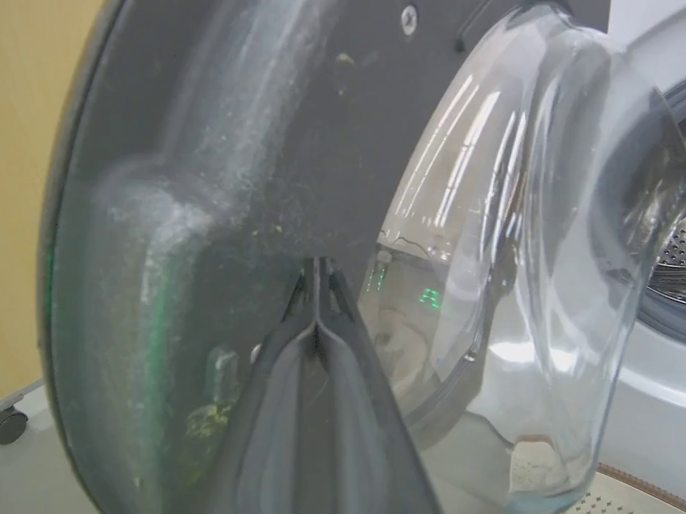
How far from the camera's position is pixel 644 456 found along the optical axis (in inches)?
19.53

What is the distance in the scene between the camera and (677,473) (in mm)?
482

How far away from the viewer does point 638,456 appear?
1.643 ft

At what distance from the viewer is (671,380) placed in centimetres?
45.5

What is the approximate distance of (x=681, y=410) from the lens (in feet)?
1.47

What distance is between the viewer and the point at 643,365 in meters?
0.47

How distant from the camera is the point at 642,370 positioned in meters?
0.47

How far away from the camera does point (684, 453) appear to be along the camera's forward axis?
46.6 cm

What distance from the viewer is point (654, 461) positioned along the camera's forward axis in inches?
19.34
